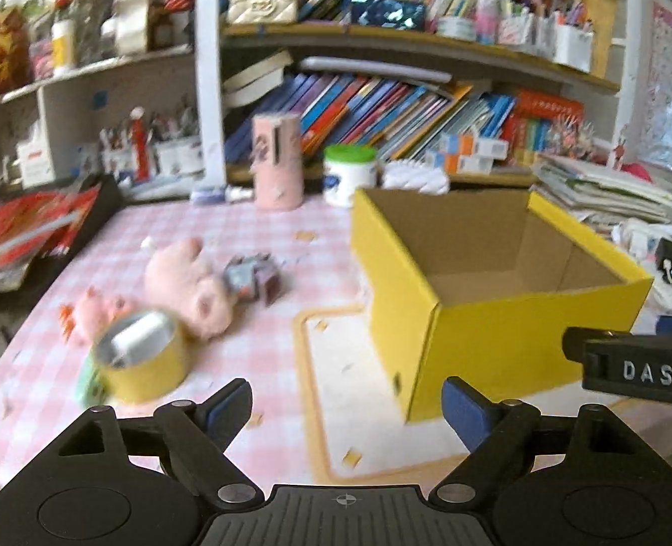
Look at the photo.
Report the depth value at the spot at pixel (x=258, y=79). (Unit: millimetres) ~655 millimetres
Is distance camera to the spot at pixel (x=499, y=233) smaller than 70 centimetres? Yes
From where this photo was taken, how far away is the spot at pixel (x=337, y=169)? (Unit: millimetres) ~630 millimetres
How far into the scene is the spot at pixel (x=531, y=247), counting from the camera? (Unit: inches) ~17.9 inches
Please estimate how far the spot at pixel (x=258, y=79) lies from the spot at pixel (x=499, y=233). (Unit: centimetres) ~52.8 centimetres
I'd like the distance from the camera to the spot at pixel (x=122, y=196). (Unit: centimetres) ~71.6 centimetres
